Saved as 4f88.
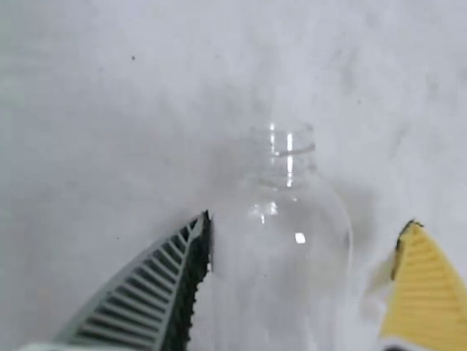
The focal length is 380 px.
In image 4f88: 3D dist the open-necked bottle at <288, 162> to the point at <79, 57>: 7.9cm
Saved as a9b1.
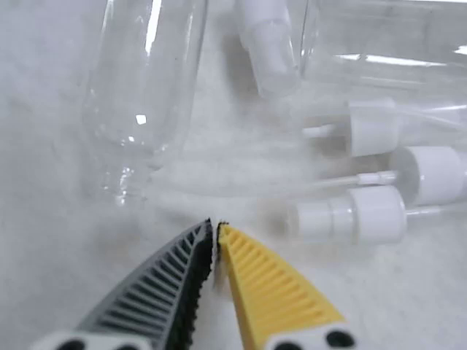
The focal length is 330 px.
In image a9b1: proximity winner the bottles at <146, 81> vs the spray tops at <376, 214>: the spray tops
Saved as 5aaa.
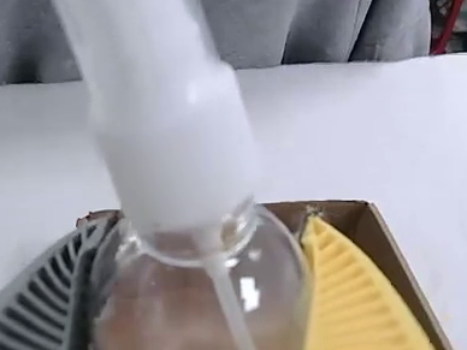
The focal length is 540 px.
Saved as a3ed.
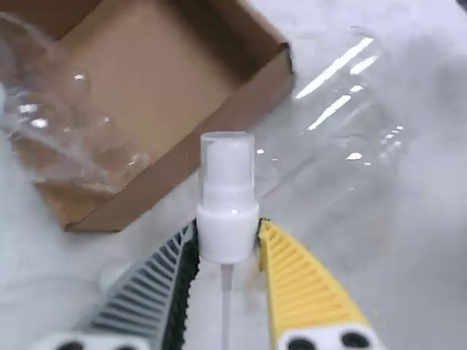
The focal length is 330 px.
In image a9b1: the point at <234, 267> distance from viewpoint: 10.6cm
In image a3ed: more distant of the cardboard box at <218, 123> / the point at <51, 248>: the point at <51, 248>
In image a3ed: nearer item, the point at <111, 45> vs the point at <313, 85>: the point at <313, 85>
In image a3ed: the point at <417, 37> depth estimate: 20.0cm
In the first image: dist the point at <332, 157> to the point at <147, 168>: 6.5cm
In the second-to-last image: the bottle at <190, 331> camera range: 9.8cm
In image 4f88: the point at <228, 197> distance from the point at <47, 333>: 10.2cm
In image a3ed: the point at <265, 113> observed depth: 21.0cm
